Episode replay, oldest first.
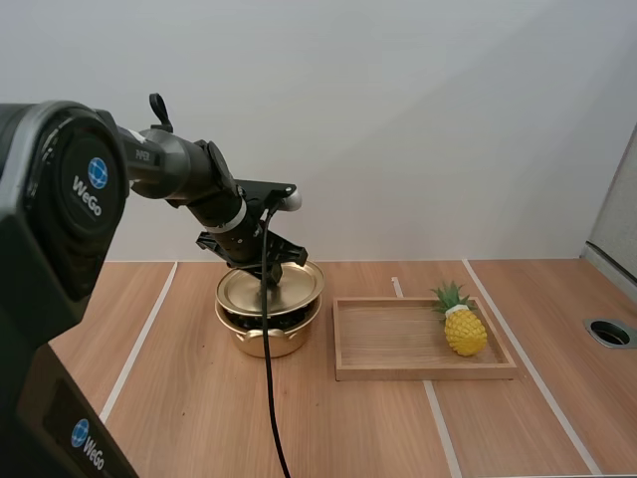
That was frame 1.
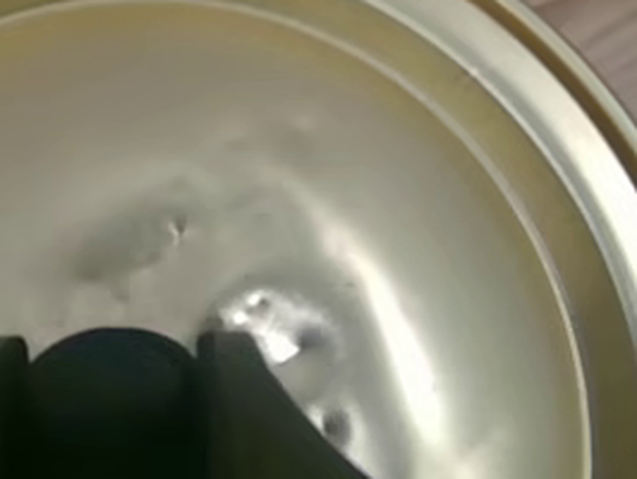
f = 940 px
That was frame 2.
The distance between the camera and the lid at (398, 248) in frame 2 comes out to 0.149 meters.
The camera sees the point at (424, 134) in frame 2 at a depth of 0.149 meters.
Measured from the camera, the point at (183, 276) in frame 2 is 0.147 meters away.
